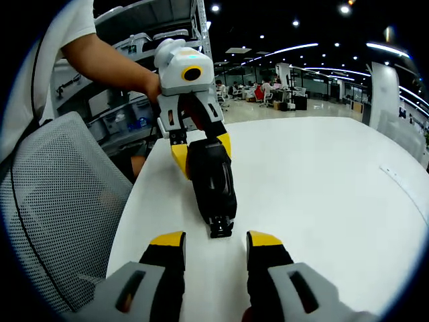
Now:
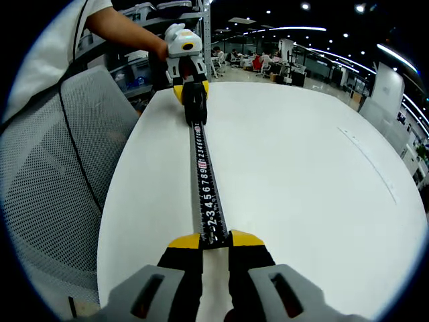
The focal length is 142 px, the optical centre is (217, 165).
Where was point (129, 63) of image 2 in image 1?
[130, 102]
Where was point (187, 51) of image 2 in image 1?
[190, 83]
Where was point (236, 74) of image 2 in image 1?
[240, 107]
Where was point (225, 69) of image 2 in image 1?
[229, 103]
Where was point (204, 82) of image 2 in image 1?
[222, 140]
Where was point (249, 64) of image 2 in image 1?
[251, 95]
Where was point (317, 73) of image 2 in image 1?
[316, 92]
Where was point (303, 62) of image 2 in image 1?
[302, 83]
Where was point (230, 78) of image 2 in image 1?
[235, 113]
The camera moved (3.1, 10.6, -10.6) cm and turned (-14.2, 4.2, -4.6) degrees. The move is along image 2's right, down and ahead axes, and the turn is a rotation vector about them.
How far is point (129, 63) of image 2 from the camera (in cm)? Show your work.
In image 1: (130, 102)
Lens distortion: too large to triangulate
Depth by eye ≈ 84.4 cm
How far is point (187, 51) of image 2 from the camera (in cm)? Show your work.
In image 1: (190, 83)
Lens distortion: too large to triangulate
Depth by eye ≈ 23.9 cm
